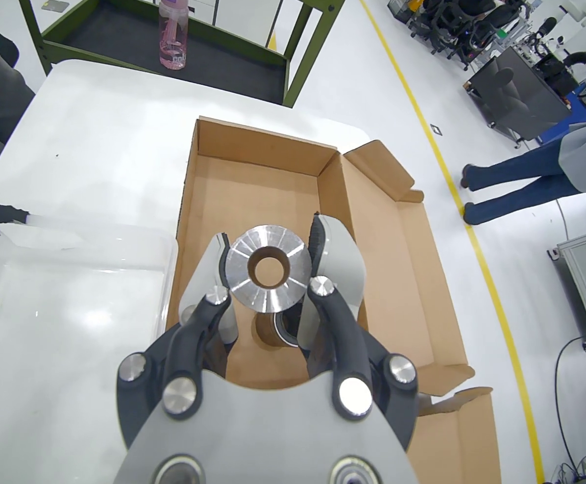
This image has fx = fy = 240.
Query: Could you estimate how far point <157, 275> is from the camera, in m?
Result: 0.270 m.
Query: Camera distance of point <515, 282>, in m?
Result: 1.722 m.
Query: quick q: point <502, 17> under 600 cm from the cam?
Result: Yes.
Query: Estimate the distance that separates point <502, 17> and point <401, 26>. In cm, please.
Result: 135.6 cm.
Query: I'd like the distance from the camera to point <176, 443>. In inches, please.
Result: 1.9 in.
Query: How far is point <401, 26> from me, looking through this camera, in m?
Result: 3.141 m.
